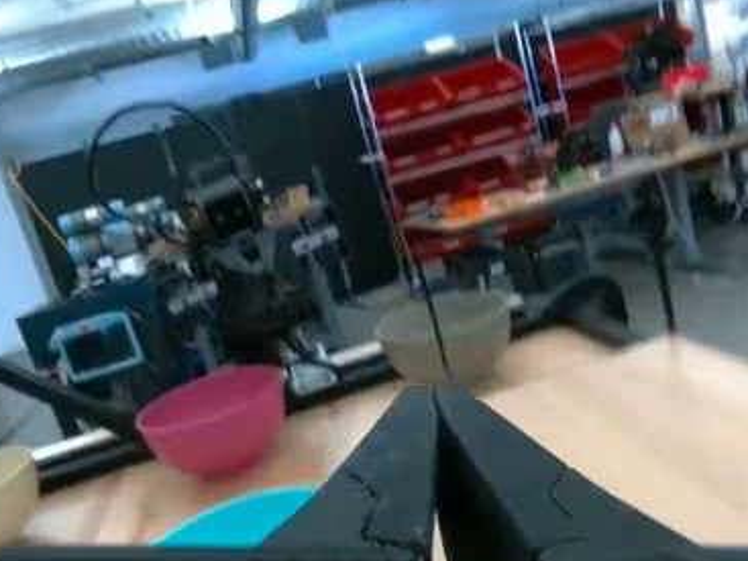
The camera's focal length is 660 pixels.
What is the separation between the fingertips and the blue bowl @ <231, 527>? In centimetres, please.
Answer:
34
